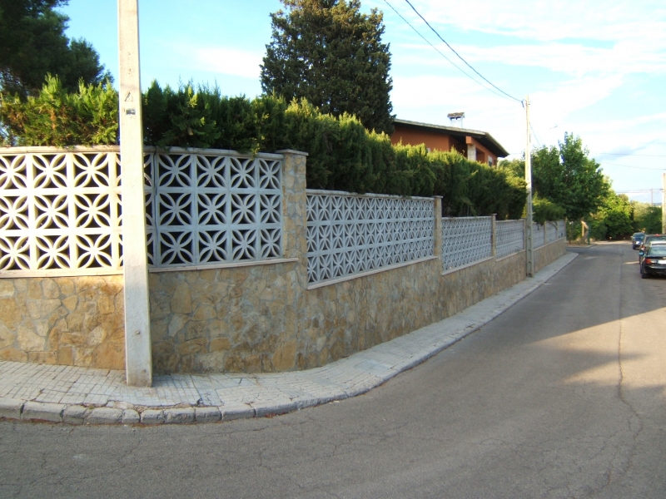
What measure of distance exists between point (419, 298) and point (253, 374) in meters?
5.43

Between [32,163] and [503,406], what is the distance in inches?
243

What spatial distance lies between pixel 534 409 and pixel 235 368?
143 inches

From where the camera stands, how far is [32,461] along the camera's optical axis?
13.9 ft

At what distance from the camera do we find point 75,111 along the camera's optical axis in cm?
601

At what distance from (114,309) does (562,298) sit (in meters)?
15.1

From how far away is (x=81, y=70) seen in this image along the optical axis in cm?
1334

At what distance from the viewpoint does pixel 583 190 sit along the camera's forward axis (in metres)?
41.8

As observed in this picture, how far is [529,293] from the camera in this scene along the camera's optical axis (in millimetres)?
18766

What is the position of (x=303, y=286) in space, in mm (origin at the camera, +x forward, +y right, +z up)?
(7359, -408, -511)

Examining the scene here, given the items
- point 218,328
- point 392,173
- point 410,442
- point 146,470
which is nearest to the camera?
point 146,470

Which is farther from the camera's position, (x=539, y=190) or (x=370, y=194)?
(x=539, y=190)

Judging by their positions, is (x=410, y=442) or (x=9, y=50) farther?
(x=9, y=50)

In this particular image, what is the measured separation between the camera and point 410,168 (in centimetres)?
1121

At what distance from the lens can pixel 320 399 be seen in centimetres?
629

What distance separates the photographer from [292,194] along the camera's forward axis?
7270 mm

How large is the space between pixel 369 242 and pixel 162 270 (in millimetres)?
4273

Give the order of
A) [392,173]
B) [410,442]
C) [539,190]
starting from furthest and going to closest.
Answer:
[539,190], [392,173], [410,442]

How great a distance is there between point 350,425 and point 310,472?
131 cm

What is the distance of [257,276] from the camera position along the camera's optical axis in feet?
22.5

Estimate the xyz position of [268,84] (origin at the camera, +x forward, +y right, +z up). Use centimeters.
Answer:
(2602, -315, 806)

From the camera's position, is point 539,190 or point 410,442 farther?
point 539,190

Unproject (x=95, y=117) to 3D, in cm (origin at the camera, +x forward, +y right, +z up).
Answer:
(601, -268, 149)
